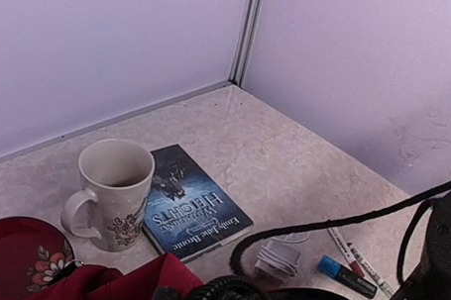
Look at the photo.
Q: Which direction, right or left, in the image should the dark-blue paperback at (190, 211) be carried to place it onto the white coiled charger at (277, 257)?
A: right
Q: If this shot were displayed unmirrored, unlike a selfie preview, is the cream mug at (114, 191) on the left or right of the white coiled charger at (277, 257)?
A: left
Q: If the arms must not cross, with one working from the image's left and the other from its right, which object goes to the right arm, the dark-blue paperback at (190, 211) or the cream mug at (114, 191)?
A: the dark-blue paperback
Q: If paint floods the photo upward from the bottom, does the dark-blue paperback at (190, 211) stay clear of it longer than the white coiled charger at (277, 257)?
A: yes
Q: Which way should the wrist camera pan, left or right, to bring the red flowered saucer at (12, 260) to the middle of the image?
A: left
